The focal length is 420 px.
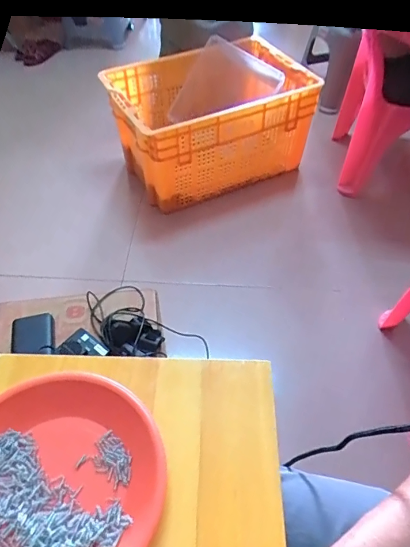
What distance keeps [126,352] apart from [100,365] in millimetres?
270

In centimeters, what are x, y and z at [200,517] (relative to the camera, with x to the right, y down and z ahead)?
(-0.4, 21.1, 35.8)

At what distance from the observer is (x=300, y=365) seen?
107.2 centimetres

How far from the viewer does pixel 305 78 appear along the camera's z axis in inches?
56.44

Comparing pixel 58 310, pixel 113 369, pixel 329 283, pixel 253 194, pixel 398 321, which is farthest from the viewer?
pixel 253 194

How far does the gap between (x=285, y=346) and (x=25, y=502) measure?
823 mm

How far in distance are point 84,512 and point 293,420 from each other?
78.5 cm

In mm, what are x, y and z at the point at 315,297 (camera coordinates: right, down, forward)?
(297, 66, 1121)

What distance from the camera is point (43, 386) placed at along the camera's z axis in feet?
1.343

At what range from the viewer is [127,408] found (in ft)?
1.318

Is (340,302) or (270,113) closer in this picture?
(340,302)

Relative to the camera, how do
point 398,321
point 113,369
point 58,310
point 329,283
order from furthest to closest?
point 329,283, point 398,321, point 58,310, point 113,369

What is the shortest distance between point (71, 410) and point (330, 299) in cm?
85.5

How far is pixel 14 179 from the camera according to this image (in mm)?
1454

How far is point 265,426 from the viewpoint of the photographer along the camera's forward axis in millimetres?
412

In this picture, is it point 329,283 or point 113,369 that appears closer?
point 113,369

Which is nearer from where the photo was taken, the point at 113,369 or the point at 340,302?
the point at 113,369

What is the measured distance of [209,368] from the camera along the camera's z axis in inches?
17.10

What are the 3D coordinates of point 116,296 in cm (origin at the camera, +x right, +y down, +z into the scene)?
(-17.5, 4.5, 82.2)

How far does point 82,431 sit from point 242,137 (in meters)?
1.052

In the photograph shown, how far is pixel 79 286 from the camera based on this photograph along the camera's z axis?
116.1 cm

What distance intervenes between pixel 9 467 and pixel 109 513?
0.340 feet

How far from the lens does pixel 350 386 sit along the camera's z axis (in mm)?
1036
